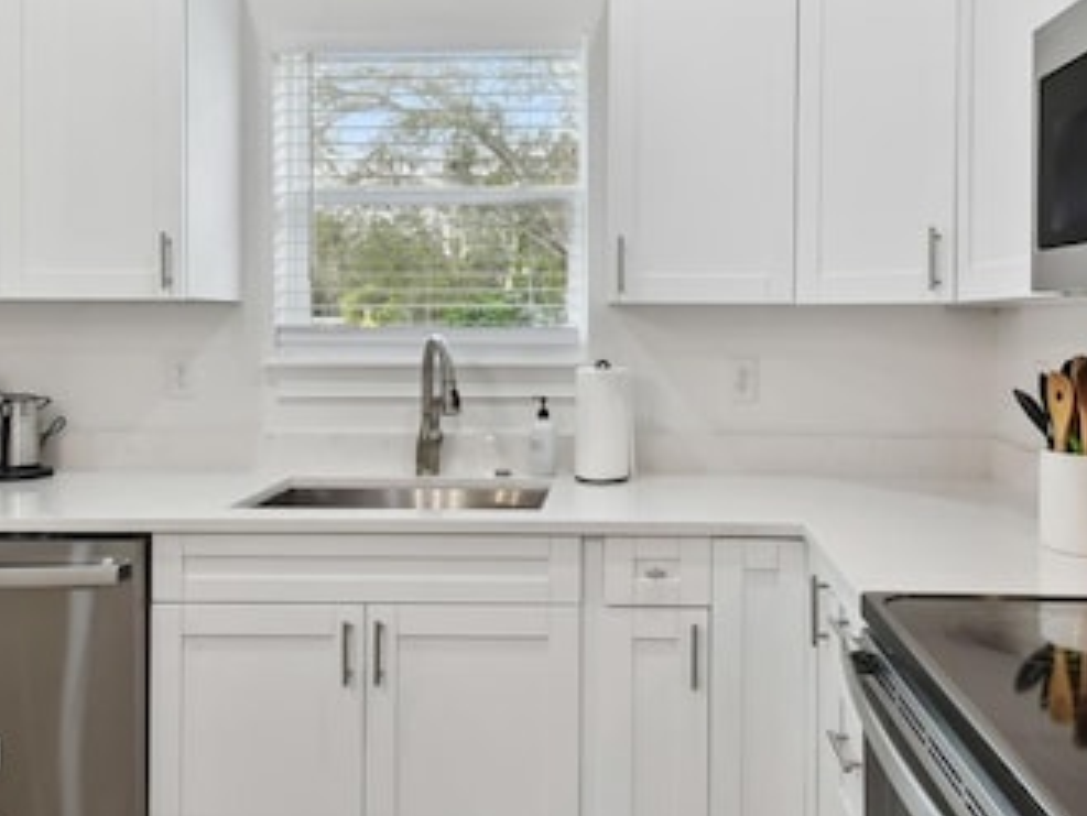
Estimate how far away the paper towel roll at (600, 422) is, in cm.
260.2
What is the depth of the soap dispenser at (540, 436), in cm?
269.5
